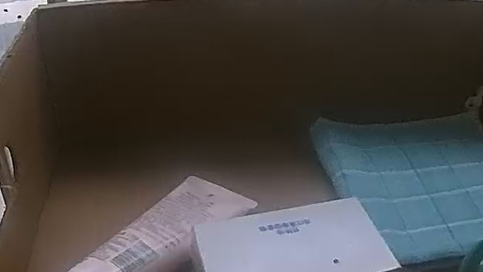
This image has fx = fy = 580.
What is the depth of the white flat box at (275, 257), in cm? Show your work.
Real size ≈ 11.8 cm
Edge pixels: (194, 266), (387, 245)
Size in pixels = sqrt((387 - 194)^2 + (266 - 245)^2) = 194 px
Distance = focal length * real size / size in pixels = 580 * 11.8 / 194 = 35.3 cm
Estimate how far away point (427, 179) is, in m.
0.434
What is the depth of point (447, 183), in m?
0.432
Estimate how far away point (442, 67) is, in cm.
47.6
